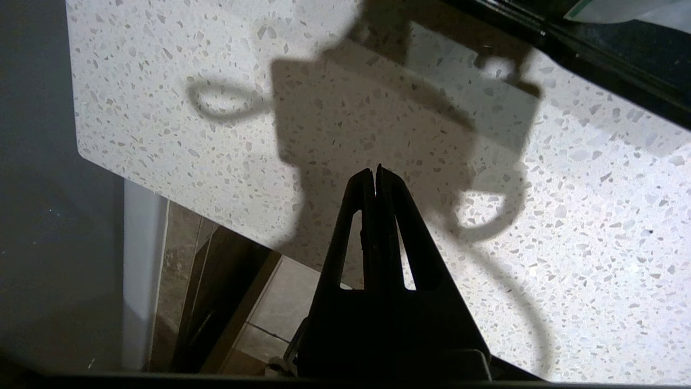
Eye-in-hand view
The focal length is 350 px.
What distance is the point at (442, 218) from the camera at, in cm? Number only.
18.9
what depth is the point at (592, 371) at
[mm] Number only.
224
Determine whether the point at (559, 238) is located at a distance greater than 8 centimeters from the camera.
yes
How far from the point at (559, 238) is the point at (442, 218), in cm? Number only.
5.9
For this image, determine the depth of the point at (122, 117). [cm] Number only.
19.9
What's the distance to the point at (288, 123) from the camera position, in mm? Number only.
177
